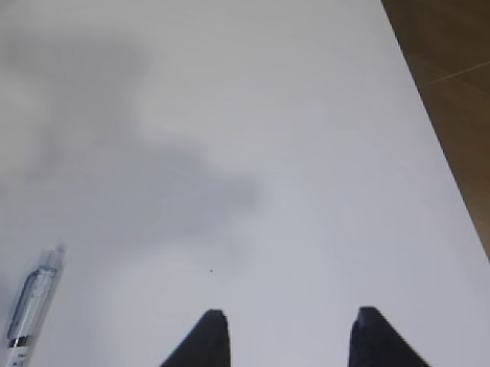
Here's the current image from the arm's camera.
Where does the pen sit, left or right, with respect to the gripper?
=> My answer: left.
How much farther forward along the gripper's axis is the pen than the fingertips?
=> Roughly 183 millimeters.
